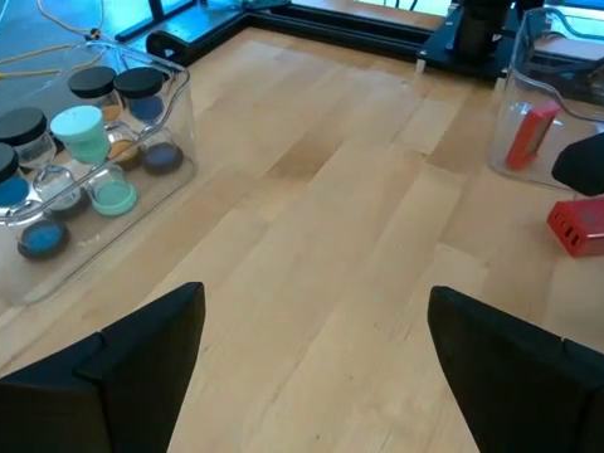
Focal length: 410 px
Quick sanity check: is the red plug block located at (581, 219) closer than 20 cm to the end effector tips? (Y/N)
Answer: N
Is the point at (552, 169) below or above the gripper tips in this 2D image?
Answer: above
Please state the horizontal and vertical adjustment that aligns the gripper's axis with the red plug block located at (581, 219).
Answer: right: 24.8 cm, down: 5.3 cm
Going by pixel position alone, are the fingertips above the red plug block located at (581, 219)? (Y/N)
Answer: N
